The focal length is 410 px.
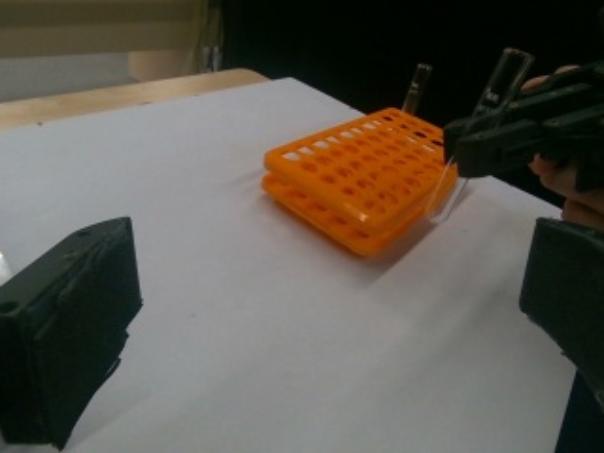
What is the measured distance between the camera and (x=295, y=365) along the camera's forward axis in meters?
0.253

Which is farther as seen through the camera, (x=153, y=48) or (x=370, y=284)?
(x=153, y=48)

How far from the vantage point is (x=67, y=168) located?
0.353 m

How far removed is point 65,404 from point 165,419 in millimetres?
164

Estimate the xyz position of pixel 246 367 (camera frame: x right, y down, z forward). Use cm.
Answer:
(-3.4, 8.4, 24.3)

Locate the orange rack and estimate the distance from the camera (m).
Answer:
(359, 178), 0.354 m

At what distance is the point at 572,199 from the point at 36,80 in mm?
2390

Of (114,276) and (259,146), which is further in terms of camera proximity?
(259,146)

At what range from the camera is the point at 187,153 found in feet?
1.371

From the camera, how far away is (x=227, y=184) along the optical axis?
0.391 metres

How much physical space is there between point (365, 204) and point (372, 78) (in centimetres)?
103.0

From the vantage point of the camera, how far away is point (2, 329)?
0.055 m

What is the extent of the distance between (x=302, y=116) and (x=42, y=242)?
367 mm

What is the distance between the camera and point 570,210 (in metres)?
0.273

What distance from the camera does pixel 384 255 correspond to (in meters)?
0.357

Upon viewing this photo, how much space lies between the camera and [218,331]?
258 millimetres

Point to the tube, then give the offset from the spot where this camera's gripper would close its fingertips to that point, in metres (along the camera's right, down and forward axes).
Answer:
(506, 80), offset (0.103, -0.080, 0.109)

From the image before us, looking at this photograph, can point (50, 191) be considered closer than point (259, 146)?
Yes

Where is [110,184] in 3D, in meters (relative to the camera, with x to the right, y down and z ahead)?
(-0.168, -0.037, 0.351)
